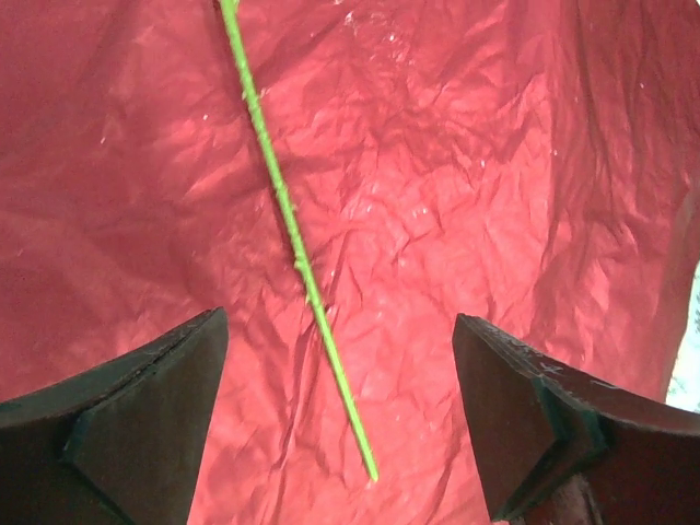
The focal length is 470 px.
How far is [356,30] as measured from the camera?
22.6cm

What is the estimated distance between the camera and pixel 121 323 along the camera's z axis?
0.665 feet

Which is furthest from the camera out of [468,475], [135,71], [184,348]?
[468,475]

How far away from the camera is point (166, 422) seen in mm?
100

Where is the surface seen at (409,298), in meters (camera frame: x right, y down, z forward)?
(0.032, 0.019, 0.254)

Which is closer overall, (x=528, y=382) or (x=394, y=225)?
(x=528, y=382)

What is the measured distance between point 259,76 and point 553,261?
193mm

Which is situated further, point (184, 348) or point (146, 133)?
point (146, 133)

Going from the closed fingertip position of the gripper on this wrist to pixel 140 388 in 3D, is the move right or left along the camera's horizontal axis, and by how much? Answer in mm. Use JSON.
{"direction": "left", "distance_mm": 36}

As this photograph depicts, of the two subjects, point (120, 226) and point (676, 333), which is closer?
point (120, 226)

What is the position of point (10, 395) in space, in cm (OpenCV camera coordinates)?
(-13.8, 5.4, 18.7)

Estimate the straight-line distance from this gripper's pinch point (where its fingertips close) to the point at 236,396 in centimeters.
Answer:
10.2

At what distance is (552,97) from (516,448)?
215 mm

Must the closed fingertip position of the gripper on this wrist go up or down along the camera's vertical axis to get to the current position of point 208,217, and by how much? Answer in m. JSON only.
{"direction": "up", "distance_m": 0.041}

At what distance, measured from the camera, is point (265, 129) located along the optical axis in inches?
8.31

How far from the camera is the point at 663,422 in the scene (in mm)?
65

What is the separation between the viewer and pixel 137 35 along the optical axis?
0.196 m

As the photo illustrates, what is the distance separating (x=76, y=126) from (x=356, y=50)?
0.129 m

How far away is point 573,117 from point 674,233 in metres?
0.122

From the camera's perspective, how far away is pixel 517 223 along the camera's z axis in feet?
0.868

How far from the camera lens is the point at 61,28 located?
0.614 ft

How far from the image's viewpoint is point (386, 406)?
0.842ft

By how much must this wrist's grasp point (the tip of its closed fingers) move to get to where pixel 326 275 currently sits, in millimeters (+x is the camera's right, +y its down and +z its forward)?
(-9, -14, 86)

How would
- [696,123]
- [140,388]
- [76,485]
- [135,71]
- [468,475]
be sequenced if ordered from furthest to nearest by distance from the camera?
[696,123], [468,475], [135,71], [140,388], [76,485]

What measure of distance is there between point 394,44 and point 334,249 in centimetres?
10.6

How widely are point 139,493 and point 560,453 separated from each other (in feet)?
0.249

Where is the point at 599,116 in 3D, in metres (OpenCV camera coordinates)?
(0.145, -0.085, 0.273)
